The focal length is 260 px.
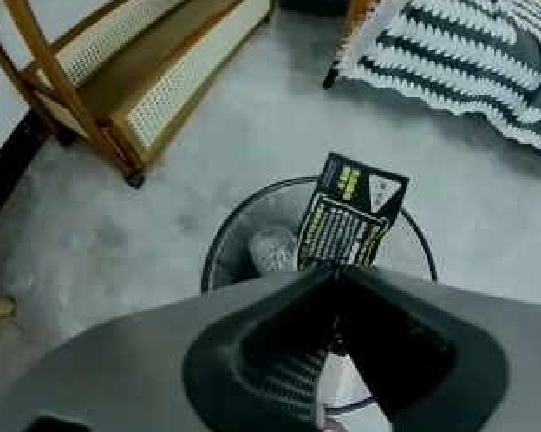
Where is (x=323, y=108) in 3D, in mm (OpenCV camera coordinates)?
(130, -274, 624)

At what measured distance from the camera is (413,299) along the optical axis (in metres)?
0.08

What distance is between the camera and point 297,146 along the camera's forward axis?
58.9 cm

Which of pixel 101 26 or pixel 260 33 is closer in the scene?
pixel 101 26

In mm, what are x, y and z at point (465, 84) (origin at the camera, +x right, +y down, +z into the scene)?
(365, -235, 360)

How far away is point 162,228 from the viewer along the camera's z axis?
52.7 cm

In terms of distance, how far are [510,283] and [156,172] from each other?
0.86 meters

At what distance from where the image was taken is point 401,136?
1.990 feet

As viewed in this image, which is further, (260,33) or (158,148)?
(260,33)

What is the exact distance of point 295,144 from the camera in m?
0.59

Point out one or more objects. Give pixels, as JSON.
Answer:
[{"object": "black wrapper", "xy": [349, 214]}]

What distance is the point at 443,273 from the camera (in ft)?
1.66

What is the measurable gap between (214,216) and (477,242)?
0.61m

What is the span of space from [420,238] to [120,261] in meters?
0.51

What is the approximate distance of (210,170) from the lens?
565mm

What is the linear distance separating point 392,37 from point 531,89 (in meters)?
0.32

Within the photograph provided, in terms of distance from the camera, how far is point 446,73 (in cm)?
36.8

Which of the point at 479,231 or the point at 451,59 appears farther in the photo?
the point at 479,231
